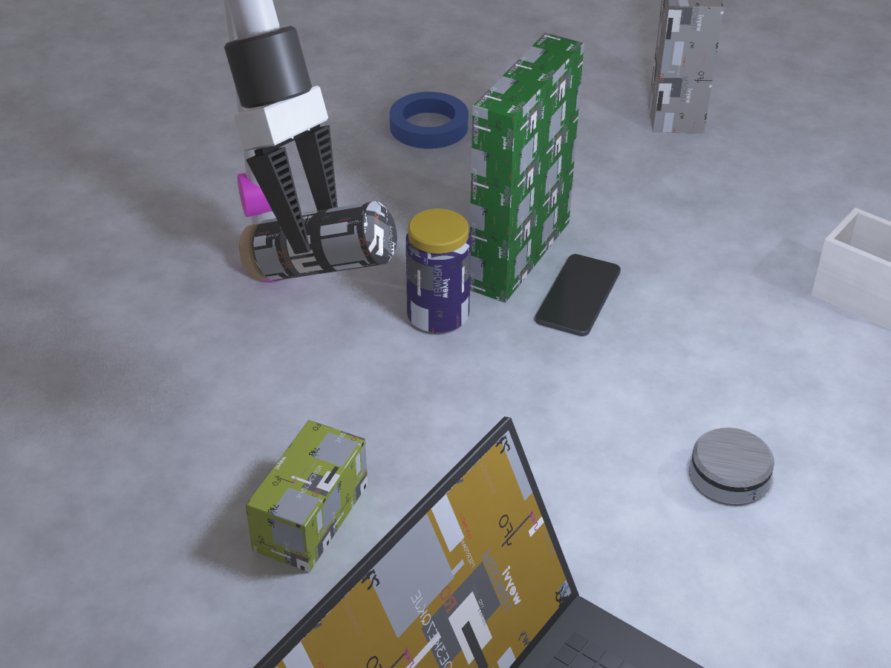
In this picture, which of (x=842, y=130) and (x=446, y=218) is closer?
(x=446, y=218)

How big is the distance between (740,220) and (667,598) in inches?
25.19

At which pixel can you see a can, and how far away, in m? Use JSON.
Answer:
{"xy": [731, 465], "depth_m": 1.377}

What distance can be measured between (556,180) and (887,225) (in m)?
0.405

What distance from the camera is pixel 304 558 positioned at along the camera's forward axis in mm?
1301

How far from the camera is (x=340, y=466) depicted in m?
1.324

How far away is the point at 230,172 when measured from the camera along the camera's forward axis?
182.9 cm

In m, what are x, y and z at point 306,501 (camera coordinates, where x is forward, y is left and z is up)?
(1.289, 0.136, -0.164)

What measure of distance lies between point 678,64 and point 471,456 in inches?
34.77

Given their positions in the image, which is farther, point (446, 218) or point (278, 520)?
point (446, 218)

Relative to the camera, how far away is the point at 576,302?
5.291ft

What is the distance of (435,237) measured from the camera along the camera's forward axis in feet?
4.916

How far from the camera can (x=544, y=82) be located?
1.500 m

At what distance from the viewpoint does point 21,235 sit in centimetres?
172.0

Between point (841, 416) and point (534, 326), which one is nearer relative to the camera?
point (841, 416)

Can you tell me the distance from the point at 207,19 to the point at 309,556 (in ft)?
3.779

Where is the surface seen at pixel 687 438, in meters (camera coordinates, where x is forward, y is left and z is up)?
(1.454, -0.267, -0.115)

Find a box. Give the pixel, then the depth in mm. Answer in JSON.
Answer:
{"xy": [307, 495], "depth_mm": 1295}

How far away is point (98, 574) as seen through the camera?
4.300 ft
